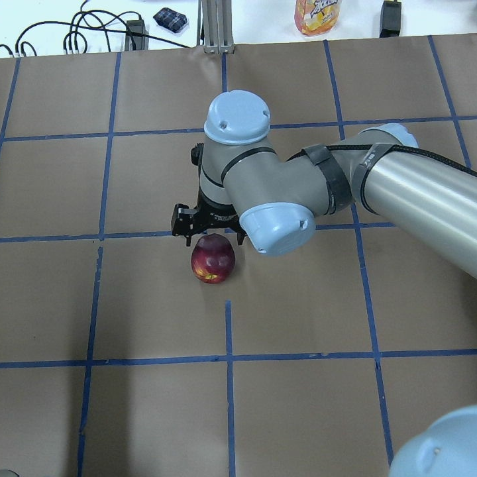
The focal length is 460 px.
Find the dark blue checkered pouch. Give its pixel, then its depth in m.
(174, 21), 1.210 m
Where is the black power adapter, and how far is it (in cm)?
(141, 42), 116.6 cm
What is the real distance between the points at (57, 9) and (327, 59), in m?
0.763
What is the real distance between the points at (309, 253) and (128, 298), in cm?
34.2
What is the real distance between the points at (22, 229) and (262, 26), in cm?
79.6
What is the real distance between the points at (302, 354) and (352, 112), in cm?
52.6
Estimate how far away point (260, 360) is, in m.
0.778
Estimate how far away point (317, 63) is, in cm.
104.0
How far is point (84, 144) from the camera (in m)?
0.989
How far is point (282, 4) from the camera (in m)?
1.230
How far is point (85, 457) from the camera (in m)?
0.733
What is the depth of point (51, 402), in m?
0.771
